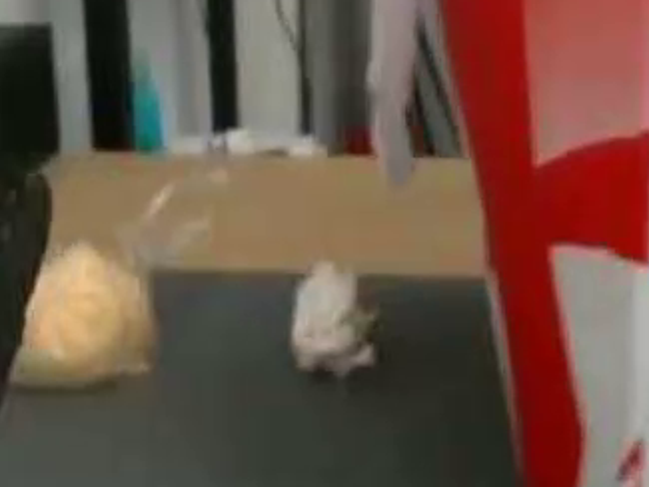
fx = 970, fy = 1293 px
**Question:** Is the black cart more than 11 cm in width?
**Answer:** I don't see any black cart in this image.

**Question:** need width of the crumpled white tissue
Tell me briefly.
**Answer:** I'd say 4.5 cm.

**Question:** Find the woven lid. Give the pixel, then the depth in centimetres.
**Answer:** I can't see the woven lid here.

